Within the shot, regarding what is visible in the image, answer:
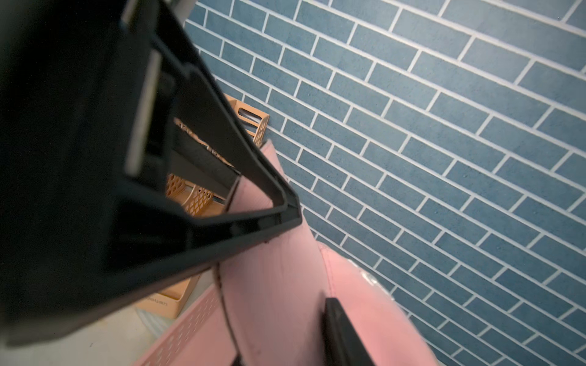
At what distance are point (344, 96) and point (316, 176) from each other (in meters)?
0.18

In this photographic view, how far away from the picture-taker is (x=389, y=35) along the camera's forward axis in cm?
40.3

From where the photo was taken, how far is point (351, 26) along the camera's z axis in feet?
1.38

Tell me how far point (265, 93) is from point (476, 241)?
564 mm

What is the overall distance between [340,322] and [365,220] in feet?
1.52

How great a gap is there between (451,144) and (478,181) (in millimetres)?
84

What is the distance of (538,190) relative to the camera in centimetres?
36.9

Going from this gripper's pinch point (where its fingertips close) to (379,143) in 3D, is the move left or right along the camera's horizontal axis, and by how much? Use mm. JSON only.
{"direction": "right", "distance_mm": 185}

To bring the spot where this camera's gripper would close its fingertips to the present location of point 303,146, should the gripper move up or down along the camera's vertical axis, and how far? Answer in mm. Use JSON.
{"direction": "up", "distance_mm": 151}

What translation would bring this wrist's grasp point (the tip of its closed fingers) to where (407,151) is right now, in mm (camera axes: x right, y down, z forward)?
(237, -126, 343)

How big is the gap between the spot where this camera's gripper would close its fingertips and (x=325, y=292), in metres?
0.02

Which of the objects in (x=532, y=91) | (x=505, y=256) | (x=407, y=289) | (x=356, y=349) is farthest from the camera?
(x=407, y=289)

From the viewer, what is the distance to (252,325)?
0.07 metres

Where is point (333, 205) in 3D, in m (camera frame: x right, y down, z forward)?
(0.097, 0.039, 0.533)

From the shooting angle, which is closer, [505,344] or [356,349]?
[356,349]

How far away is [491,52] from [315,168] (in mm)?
376

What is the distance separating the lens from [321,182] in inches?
20.89

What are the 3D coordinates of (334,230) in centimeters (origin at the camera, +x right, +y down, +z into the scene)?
(10.4, 10.2, 54.7)

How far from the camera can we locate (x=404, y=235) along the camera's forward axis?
480 millimetres

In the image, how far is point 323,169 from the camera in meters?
0.52

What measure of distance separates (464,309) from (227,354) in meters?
0.51

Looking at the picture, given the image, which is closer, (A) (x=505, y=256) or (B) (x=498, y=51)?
(B) (x=498, y=51)

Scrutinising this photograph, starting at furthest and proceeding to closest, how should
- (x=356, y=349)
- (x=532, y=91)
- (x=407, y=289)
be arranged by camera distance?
1. (x=407, y=289)
2. (x=532, y=91)
3. (x=356, y=349)

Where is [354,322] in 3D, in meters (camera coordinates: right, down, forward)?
(0.030, 0.064, 0.107)

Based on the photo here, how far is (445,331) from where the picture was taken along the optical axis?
491mm

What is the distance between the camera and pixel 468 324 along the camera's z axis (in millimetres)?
466

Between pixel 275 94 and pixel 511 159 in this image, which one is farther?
pixel 275 94
